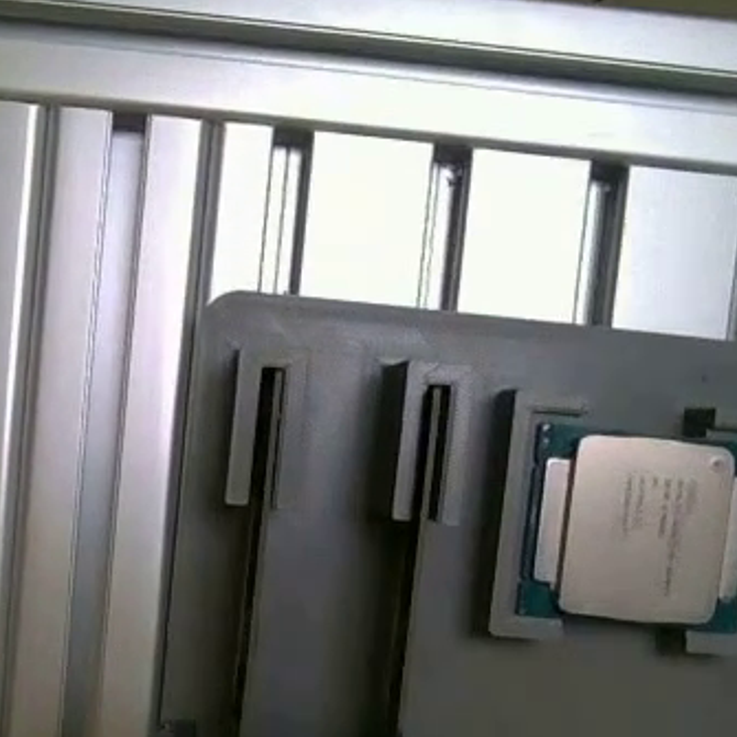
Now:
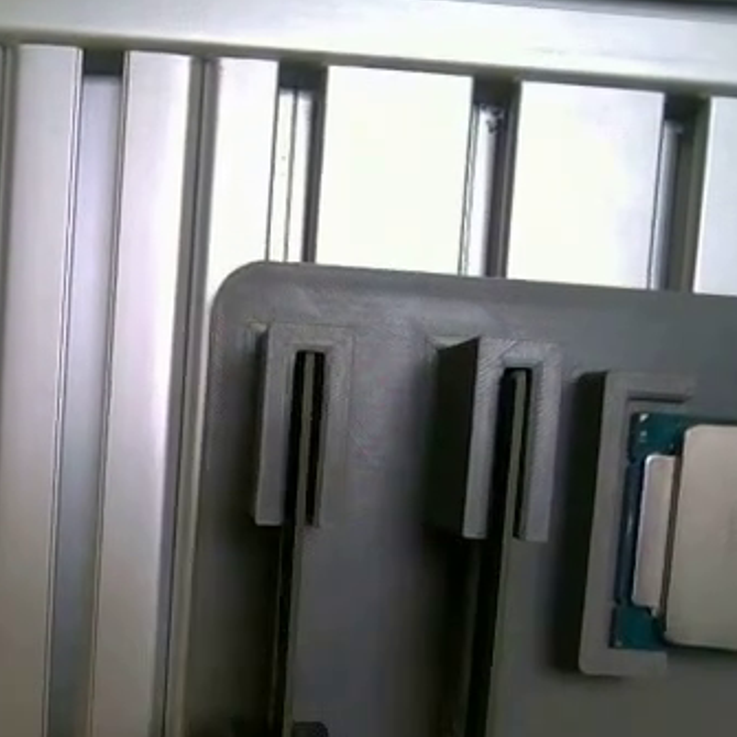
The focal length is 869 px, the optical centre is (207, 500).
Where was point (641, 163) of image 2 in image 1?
[567, 218]
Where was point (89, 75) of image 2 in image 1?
[117, 132]
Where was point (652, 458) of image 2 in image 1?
[552, 461]
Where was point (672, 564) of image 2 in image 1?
[568, 548]
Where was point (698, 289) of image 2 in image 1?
[610, 323]
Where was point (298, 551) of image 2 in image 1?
[264, 527]
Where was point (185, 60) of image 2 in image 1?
[197, 123]
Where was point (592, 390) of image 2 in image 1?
[507, 404]
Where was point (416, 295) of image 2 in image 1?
[375, 325]
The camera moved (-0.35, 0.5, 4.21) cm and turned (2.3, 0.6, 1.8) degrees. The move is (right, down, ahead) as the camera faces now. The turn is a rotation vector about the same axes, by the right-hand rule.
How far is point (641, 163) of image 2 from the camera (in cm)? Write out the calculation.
Match in image 1: (567, 218)
Lens distortion: small
With the camera's turn undone = (567, 218) rotated by (-2.3, -0.6, -1.8) degrees = (544, 246)
Disparity in x = 544 − 641 = -97 px
Pixels from centre = 544 − 207 = 337 px
Depth = (focal length × move right − pixels from centre × move ahead) ÷ disparity = (869 × (-0.35) − 337 × 4.21) ÷ (-97) = (-304.15 − 1418.77) ÷ (-97) = -1722.92 ÷ (-97) = 17.8 cm
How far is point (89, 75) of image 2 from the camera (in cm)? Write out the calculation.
Match in image 1: (117, 132)
Lens distortion: small
With the camera's turn undone = (117, 132) rotated by (-2.3, -0.6, -1.8) degrees = (98, 175)
Disparity in y = 175 − 75 = 100 px
Pixels from centre = 175 − 500 = -325 px
Depth = (focal length × move down − pixels from centre × move ahead) ÷ disparity = (869 × 0.5 − (-325) × 4.21) ÷ 100 = (434.5 − (-1368.25)) ÷ 100 = 1802.75 ÷ 100 = 18.0 cm
